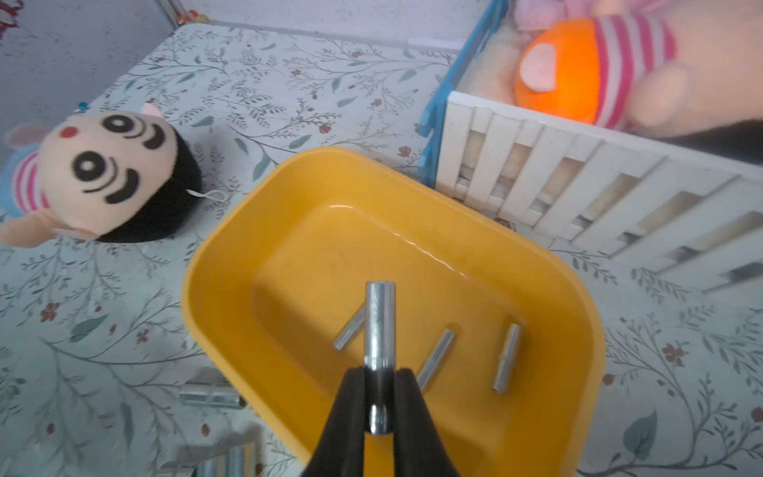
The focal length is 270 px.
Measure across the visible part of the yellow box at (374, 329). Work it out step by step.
Actual size ≈ 24.8 cm
Edge pixels: (203, 243), (585, 436)
Size in pixels = √((585 − 203)² + (436 − 243)²) = 428 px
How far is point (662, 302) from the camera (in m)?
0.21
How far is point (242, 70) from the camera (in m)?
0.41
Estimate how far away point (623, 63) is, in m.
0.16
